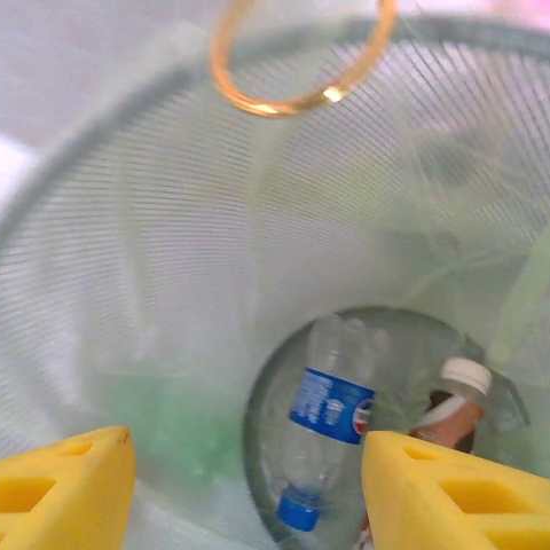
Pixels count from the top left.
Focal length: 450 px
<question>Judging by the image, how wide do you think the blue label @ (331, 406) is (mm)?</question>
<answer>about 52 mm</answer>
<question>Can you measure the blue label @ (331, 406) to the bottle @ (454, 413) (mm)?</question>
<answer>about 83 mm</answer>
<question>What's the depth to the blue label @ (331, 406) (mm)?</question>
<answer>about 320 mm</answer>
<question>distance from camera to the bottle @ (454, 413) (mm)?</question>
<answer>about 307 mm</answer>
